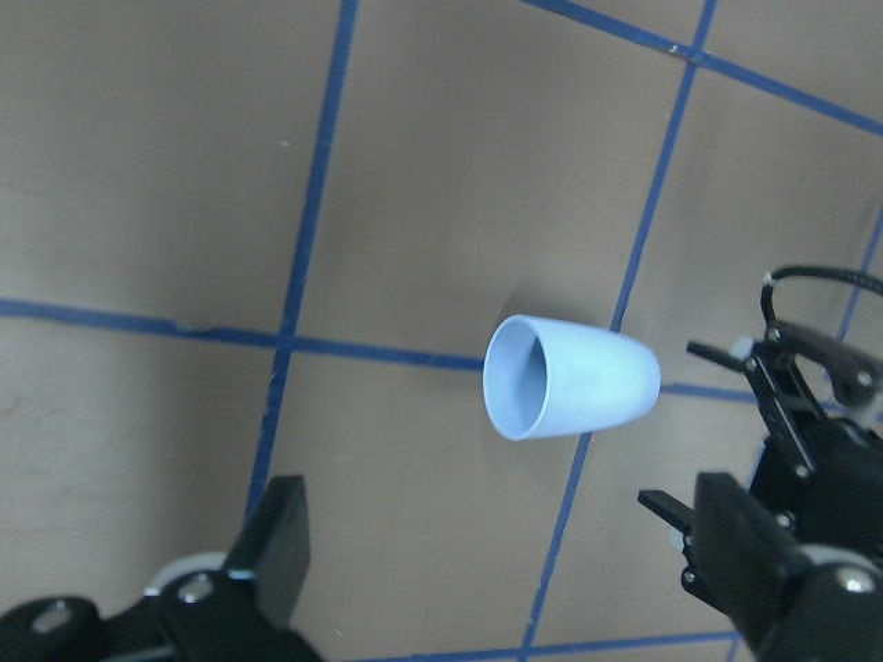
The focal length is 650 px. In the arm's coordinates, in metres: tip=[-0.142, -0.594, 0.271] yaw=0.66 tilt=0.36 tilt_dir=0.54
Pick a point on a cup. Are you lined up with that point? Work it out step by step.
Cup: pixel (559, 378)
Spot straight below the gripper: (330, 294)
Gap right in the image ≈ 0.125 m
Gap up in the image ≈ -0.050 m
Image right, in the arm's axes = (cos(yaw), sin(yaw)) = (cos(0.66), sin(0.66)) = (0.790, 0.613)
Image up, in the arm's axes = (-sin(yaw), cos(yaw)) = (-0.613, 0.790)
Move = gap right * image right + gap up * image up = 0.125 * (0.790, 0.613) + (-0.050) * (-0.613, 0.790) = (0.129, 0.037) m
Target = tip + move = (-0.142, -0.594) + (0.129, 0.037) = (-0.013, -0.557) m
Length of the move = sqrt(0.129^2 + 0.037^2) = 0.134 m
Lined up (within 0.02 m)? 0.134 >= 0.02, so no
